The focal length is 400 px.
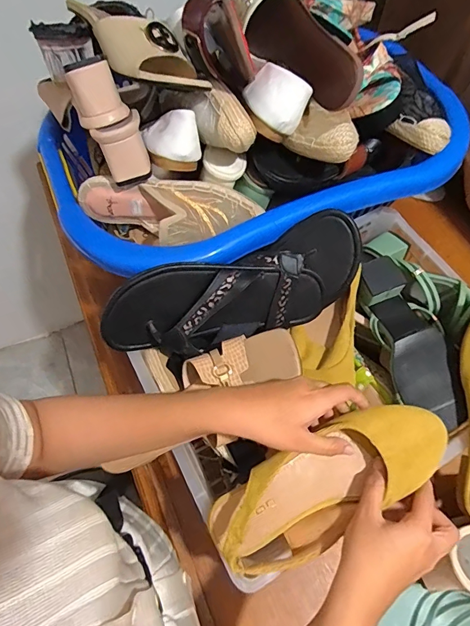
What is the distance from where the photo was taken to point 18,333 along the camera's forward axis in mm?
1449

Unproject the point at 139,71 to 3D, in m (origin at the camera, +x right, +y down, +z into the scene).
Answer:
(-0.099, -0.252, 0.404)

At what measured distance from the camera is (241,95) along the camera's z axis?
1.522ft

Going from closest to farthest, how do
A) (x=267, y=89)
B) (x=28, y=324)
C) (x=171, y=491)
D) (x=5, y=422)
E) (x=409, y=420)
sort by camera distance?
(x=5, y=422)
(x=409, y=420)
(x=267, y=89)
(x=171, y=491)
(x=28, y=324)

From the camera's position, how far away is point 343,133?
0.436 metres

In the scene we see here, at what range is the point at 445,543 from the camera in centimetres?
36.2

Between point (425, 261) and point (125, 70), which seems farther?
point (425, 261)

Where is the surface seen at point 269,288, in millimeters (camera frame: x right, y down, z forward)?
(41, -30, 477)

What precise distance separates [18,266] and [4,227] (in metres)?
0.183

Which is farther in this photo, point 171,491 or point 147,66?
point 171,491

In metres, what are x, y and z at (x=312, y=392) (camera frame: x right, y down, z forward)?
(0.070, 0.072, 0.366)

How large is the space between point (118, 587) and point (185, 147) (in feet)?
1.360

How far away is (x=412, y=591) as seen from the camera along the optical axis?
469mm

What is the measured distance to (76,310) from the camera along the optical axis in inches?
56.81

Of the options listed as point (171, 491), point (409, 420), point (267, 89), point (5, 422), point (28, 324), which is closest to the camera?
point (5, 422)

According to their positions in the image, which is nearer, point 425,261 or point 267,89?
point 267,89

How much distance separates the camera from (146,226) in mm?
527

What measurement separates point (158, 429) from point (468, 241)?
70.7 centimetres

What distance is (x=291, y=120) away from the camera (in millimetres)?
441

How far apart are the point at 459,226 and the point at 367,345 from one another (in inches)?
15.04

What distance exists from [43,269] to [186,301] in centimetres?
95.7

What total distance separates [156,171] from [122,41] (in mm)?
137

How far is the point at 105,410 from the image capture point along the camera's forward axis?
374 millimetres
